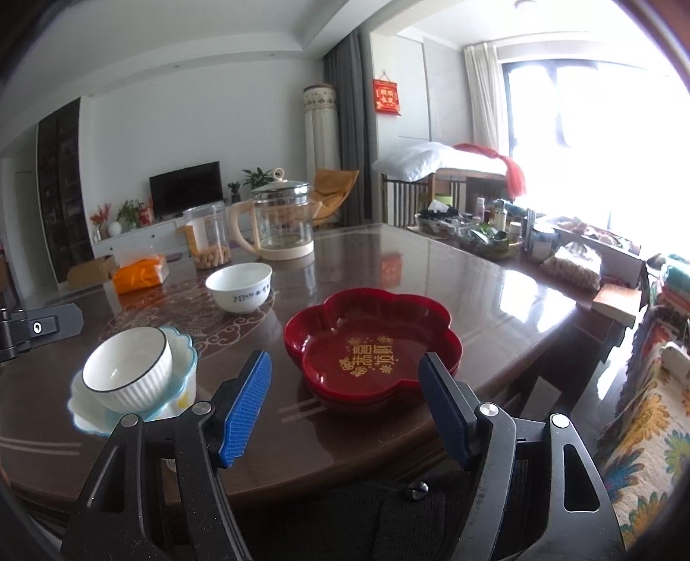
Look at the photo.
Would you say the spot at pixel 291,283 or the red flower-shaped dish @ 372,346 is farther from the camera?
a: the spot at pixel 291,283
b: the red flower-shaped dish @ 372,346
a: the spot at pixel 291,283

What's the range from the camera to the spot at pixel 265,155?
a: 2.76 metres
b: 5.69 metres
a: 2.76 metres

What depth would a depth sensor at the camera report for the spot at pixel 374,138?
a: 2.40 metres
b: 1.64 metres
a: 2.40 metres

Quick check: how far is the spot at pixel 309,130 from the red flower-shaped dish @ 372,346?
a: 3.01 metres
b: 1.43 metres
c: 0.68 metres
a: 3.01 metres

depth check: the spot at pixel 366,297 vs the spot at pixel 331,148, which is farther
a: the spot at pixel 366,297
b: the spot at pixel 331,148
b: the spot at pixel 331,148

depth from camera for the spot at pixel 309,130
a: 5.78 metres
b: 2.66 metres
b: 2.66 metres

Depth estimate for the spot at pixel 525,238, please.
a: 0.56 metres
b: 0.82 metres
b: 0.82 metres

